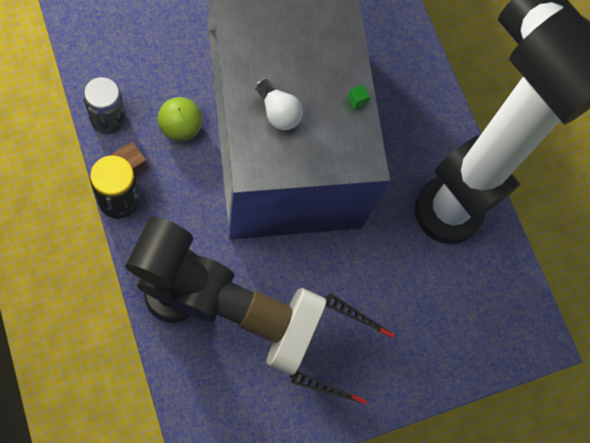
I'd like to know the distance between the bulb at (x=279, y=105) and the point at (x=582, y=318).
[A] 137 centimetres
[B] 71 centimetres
=> A
Given the point at (x=427, y=124) and the block at (x=358, y=96), return the one farther from the camera.
[A] the point at (x=427, y=124)
[B] the block at (x=358, y=96)
=> A
Distance between the point at (x=91, y=215) and the block at (x=358, y=96) please
[A] 59 centimetres
[B] 113 centimetres
[C] 31 centimetres
[D] 214 centimetres
=> B
